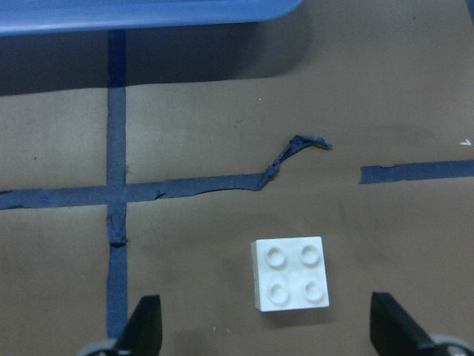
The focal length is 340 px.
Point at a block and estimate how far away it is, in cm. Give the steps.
Position in the image: (289, 265)
Opposite edges: (287, 238), (292, 308)
Apparent size = √((292 - 287)² + (308 - 238)²) = 70 px
Actual size ≈ 3.2 cm
Distance from the camera = focal length × actual size / apparent size = 340 × 3.2 / 70 = 15.5 cm
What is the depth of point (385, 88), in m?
0.21
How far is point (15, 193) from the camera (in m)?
0.18
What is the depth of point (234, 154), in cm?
19.3
